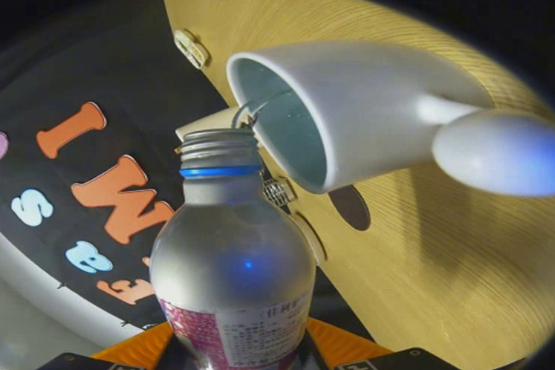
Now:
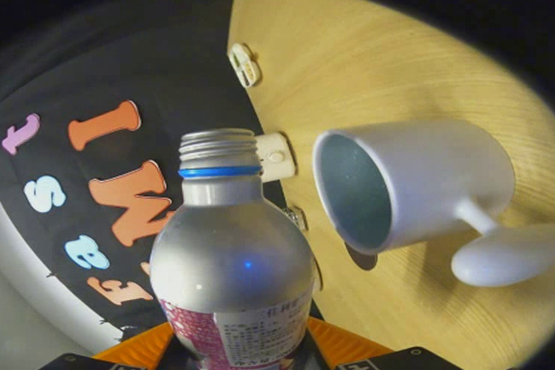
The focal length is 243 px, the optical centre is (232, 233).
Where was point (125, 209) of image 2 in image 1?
[112, 207]
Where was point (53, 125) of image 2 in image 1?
[21, 139]
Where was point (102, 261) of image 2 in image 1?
[105, 264]
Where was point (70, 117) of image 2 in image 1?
[36, 129]
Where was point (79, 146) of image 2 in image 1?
[51, 155]
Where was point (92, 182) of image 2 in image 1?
[74, 187]
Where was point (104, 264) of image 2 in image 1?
[107, 266]
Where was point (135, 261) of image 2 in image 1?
[136, 258]
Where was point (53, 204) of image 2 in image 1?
[43, 216]
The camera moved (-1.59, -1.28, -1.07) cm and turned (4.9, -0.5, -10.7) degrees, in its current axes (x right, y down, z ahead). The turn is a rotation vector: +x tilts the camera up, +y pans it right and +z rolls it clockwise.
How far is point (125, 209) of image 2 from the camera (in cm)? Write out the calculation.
Same point in image 1: (112, 207)
Lens distortion: too large to triangulate
Estimated depth ≈ 80.1 cm
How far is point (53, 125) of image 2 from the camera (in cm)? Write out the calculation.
Same point in image 1: (21, 139)
Lens distortion: too large to triangulate
Estimated depth ≈ 61.3 cm
